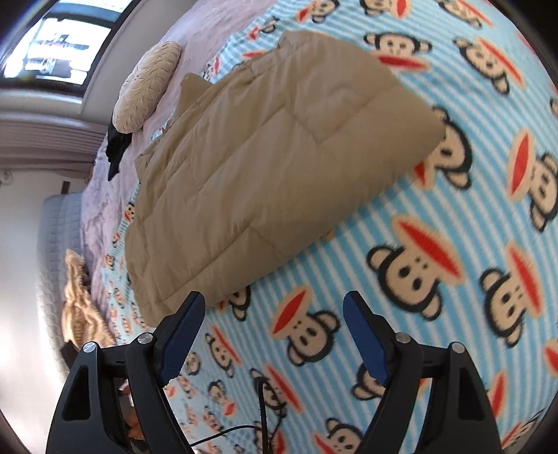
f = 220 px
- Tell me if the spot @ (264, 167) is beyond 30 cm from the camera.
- No.
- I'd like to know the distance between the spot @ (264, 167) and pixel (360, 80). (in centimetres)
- 11.0 cm.
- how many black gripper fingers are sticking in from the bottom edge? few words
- two fingers
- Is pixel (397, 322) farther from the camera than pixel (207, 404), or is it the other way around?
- Pixel (207, 404).
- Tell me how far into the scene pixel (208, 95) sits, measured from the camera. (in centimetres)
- 25.3 cm.
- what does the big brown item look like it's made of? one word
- Fabric
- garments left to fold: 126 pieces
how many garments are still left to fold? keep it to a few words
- 126 pieces
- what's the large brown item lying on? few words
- a blue-striped sheet with animal prints
